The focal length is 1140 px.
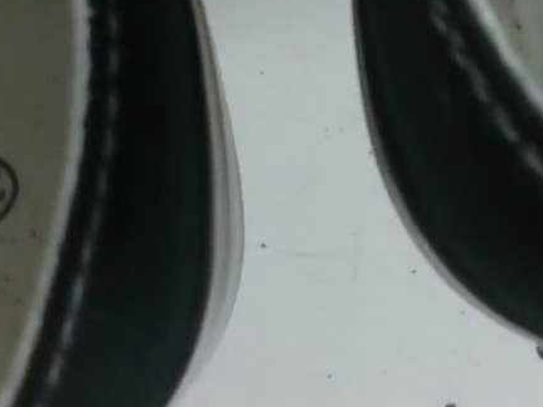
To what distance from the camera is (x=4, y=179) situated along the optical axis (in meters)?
0.135

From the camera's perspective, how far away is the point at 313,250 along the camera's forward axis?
0.237 meters

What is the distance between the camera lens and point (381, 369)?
0.775ft

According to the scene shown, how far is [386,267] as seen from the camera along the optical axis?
236mm

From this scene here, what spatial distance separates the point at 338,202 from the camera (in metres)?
0.236

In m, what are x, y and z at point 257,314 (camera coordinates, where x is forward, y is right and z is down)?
(0.238, -0.003, 0.023)

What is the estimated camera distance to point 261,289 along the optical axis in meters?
0.238

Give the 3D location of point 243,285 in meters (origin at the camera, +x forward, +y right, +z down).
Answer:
(0.238, -0.006, 0.017)

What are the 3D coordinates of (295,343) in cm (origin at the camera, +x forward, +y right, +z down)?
(23.7, 0.5, 2.9)

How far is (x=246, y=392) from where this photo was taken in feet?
0.782

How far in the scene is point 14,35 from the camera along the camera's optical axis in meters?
0.135

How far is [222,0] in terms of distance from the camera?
0.777 feet
